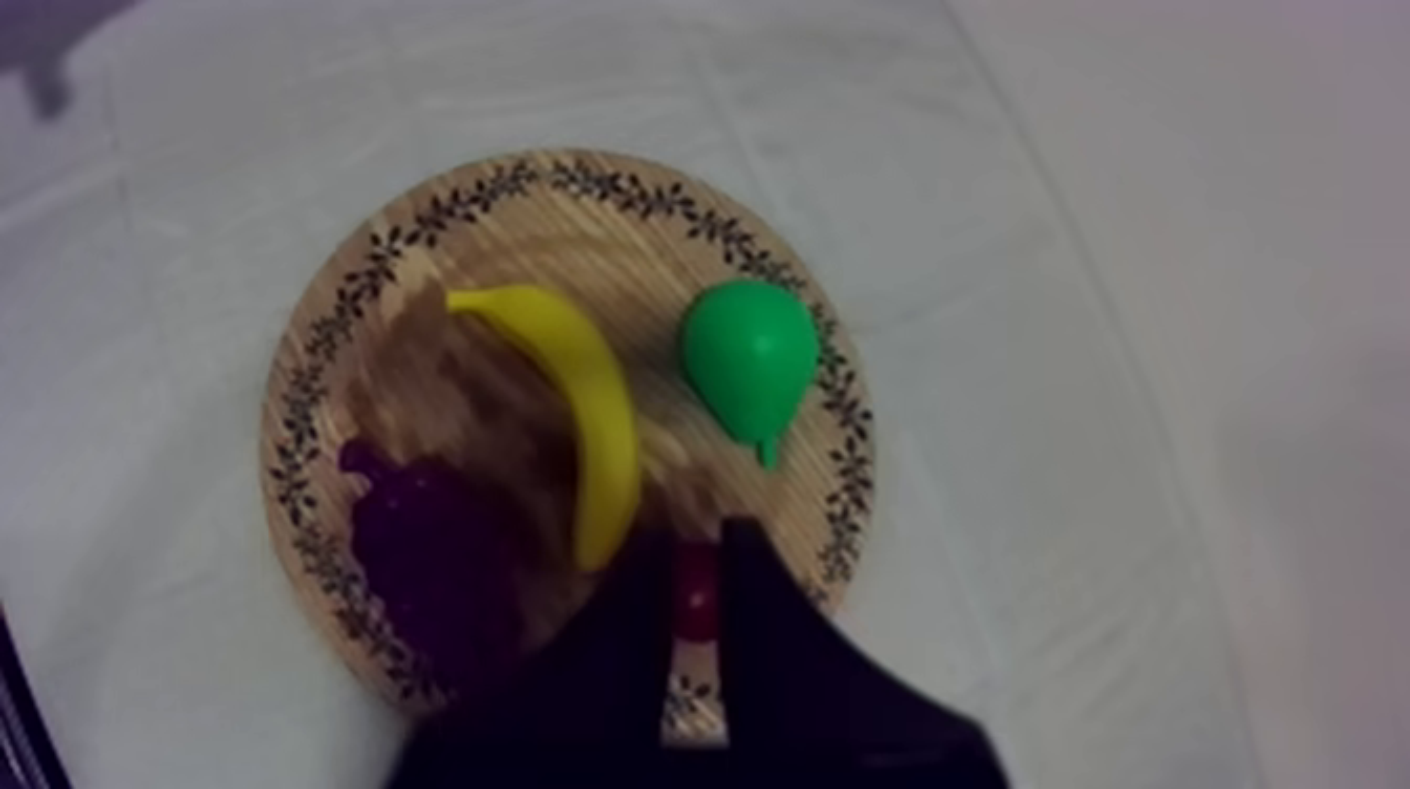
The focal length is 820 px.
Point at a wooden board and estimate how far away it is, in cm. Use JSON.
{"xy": [590, 223], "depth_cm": 40.5}
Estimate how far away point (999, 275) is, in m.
0.478
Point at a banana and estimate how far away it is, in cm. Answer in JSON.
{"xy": [525, 311], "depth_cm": 36.8}
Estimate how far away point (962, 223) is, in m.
0.477
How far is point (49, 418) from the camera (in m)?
0.306
